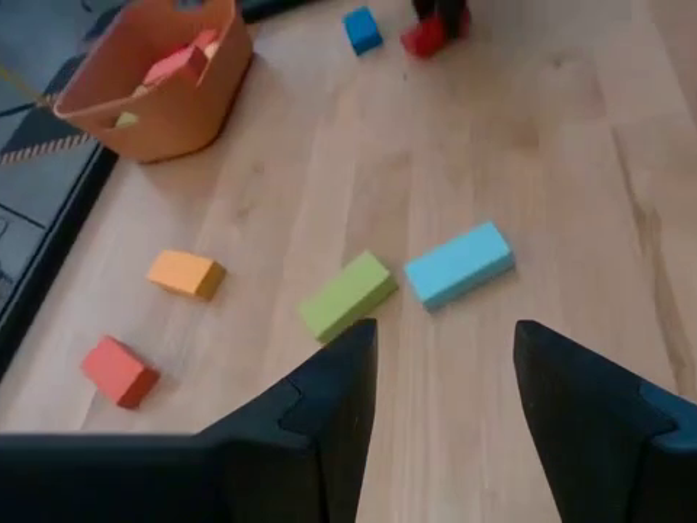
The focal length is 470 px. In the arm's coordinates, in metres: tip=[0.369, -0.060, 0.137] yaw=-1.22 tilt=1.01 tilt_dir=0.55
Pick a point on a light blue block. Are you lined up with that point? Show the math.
Light blue block: pixel (472, 259)
Where the gripper would land if lowered straight down: (517, 479)
Gap right in the image ≈ -0.007 m
Gap up in the image ≈ 0.117 m
Image right, in the arm's axes = (cos(yaw), sin(yaw)) = (cos(-1.22), sin(-1.22)) = (0.344, -0.939)
Image up, in the arm's axes = (-sin(yaw), cos(yaw)) = (0.939, 0.344)
Move = gap right * image right + gap up * image up = -0.007 * (0.344, -0.939) + 0.117 * (0.939, 0.344) = (0.107, 0.047) m
New position = tip + move = (0.369, -0.060) + (0.107, 0.047) = (0.476, -0.013) m
Length of the move = sqrt(0.107^2 + 0.047^2) = 0.117 m
Lined up (within 0.02 m)? 0.117 >= 0.02, so no
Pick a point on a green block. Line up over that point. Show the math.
Green block: pixel (362, 285)
Where the gripper would land if lowered straight down: (517, 479)
Gap right in the image ≈ -0.078 m
Gap up in the image ≈ 0.114 m
Image right, in the arm's axes = (cos(yaw), sin(yaw)) = (cos(-1.22), sin(-1.22)) = (0.344, -0.939)
Image up, in the arm's axes = (-sin(yaw), cos(yaw)) = (0.939, 0.344)
Move = gap right * image right + gap up * image up = -0.078 * (0.344, -0.939) + 0.114 * (0.939, 0.344) = (0.080, 0.112) m
New position = tip + move = (0.369, -0.060) + (0.080, 0.112) = (0.449, 0.052) m
Length of the move = sqrt(0.080^2 + 0.112^2) = 0.138 m
Lined up before the move (within 0.02 m)? 0.138 >= 0.02, so no
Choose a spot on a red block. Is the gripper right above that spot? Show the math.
Red block: pixel (124, 378)
Where the gripper would land if lowered straight down: (517, 479)
Gap right in the image ≈ -0.252 m
Gap up in the image ≈ 0.077 m
Image right, in the arm's axes = (cos(yaw), sin(yaw)) = (cos(-1.22), sin(-1.22)) = (0.344, -0.939)
Image up, in the arm's axes = (-sin(yaw), cos(yaw)) = (0.939, 0.344)
Move = gap right * image right + gap up * image up = -0.252 * (0.344, -0.939) + 0.077 * (0.939, 0.344) = (-0.014, 0.263) m
New position = tip + move = (0.369, -0.060) + (-0.014, 0.263) = (0.355, 0.203) m
Length of the move = sqrt((-0.014)^2 + 0.263^2) = 0.263 m
Lined up (within 0.02 m)? 0.263 >= 0.02, so no
